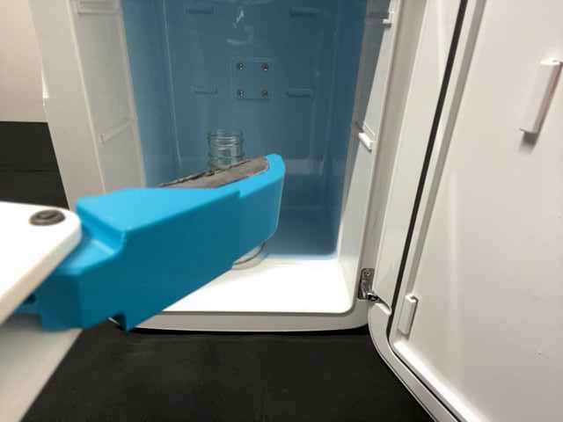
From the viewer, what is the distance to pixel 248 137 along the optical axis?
49.9 centimetres

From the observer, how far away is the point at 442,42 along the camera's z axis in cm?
23.0

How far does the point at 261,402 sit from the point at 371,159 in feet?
0.701

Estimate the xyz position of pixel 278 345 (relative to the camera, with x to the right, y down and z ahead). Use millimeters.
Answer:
(0, 127, 364)

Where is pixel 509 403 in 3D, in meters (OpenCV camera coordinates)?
(0.141, 0.117, 0.235)

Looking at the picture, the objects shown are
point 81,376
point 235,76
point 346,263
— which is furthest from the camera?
point 235,76

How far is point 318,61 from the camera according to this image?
0.454 meters

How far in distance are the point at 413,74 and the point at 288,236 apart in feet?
0.872

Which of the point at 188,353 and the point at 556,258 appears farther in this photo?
the point at 188,353

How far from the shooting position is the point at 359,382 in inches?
13.02

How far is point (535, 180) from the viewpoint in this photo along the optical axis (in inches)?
7.79

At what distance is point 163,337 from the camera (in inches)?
14.58

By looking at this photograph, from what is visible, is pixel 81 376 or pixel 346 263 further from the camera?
pixel 346 263

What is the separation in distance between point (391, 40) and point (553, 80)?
0.105 metres

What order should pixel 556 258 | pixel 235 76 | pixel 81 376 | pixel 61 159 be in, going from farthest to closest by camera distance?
pixel 235 76, pixel 81 376, pixel 61 159, pixel 556 258

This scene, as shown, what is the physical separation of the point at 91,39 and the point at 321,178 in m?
0.327

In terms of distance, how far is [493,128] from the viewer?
214 millimetres

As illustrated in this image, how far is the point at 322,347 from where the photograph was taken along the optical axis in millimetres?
364

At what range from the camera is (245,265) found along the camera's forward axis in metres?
0.420

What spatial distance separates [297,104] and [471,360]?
0.338 meters

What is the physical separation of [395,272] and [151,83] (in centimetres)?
30.3

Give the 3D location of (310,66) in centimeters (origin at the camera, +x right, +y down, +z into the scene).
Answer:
(3.9, -17.3, 45.6)

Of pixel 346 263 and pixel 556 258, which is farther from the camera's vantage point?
pixel 346 263
